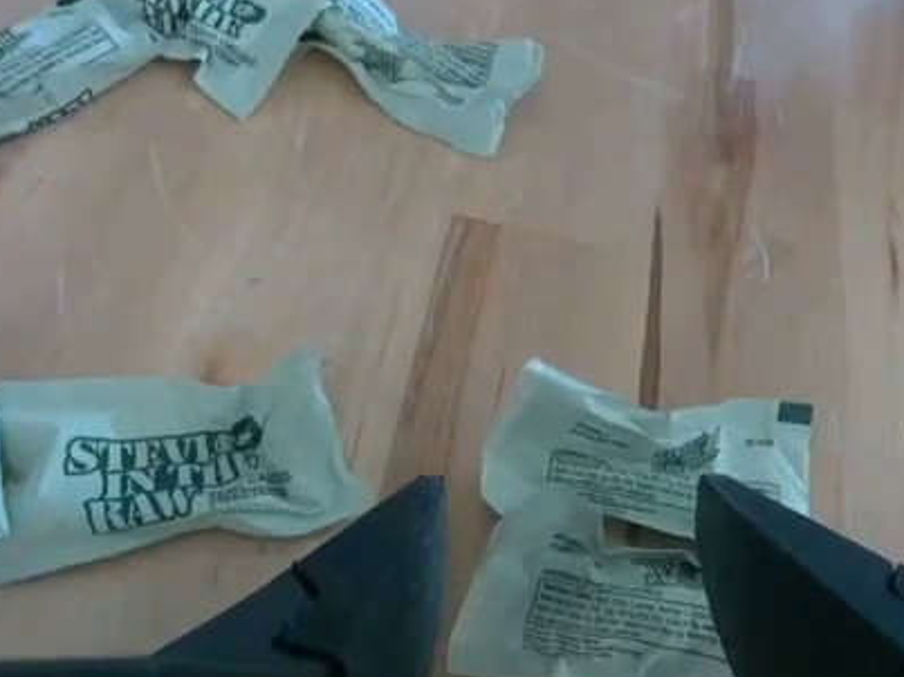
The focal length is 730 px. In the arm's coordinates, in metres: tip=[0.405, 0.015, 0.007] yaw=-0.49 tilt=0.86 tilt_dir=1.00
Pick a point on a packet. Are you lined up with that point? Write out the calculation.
Packet: pixel (151, 460)
Spot straight below the gripper: (582, 525)
Gap right in the image ≈ -0.069 m
Gap up in the image ≈ 0.010 m
Image right, in the arm's axes = (cos(yaw), sin(yaw)) = (cos(-0.49), sin(-0.49)) = (0.882, -0.471)
Image up, in the arm's axes = (-sin(yaw), cos(yaw)) = (0.471, 0.882)
Move = gap right × image right + gap up × image up = -0.069 × (0.882, -0.471) + 0.010 × (0.471, 0.882) = (-0.056, 0.041) m
New position = tip + move = (0.405, 0.015) + (-0.056, 0.041) = (0.349, 0.056) m
Length of the move = √((-0.056)² + 0.041²) = 0.069 m
Lined up (within 0.02 m)? 0.069 ≥ 0.02, so no
